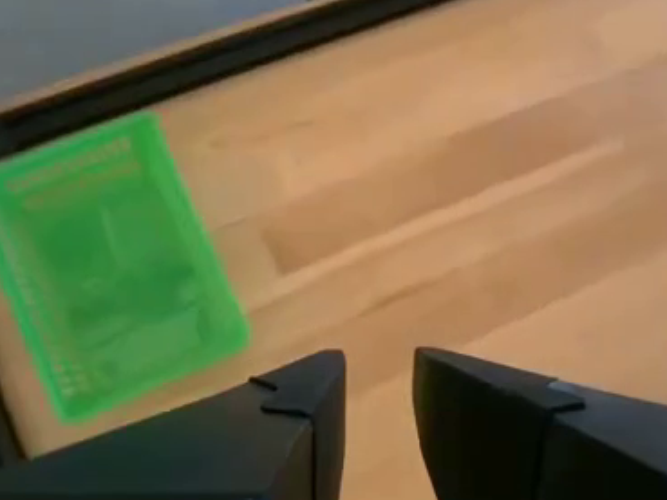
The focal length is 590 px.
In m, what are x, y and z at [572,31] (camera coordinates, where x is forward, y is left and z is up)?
(0.490, -0.195, 0.178)

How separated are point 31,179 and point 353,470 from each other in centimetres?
27.8

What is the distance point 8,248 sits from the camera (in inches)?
13.84

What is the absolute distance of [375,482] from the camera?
384 mm

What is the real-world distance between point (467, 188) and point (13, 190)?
0.309m

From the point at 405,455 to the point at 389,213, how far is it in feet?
0.557

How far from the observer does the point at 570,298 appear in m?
0.438

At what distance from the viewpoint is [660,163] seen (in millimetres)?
478

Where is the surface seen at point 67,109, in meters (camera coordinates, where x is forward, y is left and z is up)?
(0.392, 0.178, 0.094)

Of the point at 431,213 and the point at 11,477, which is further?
the point at 431,213

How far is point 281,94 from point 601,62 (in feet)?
0.873

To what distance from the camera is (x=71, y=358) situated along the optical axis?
14.01 inches

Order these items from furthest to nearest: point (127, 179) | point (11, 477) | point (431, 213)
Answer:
point (431, 213) → point (127, 179) → point (11, 477)

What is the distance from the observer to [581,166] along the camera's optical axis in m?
0.464

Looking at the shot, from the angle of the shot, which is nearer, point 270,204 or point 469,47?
point 270,204

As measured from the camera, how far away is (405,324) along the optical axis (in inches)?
16.21

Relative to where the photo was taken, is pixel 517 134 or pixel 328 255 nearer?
pixel 328 255

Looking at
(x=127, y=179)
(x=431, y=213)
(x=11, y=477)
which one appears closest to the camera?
(x=11, y=477)

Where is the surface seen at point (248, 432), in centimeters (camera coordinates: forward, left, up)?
(6.0, 0.9, -1.9)

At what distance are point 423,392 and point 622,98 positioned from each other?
1.564ft

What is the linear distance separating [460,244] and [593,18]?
0.233 m

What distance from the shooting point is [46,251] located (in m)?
0.372

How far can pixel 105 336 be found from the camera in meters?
0.365
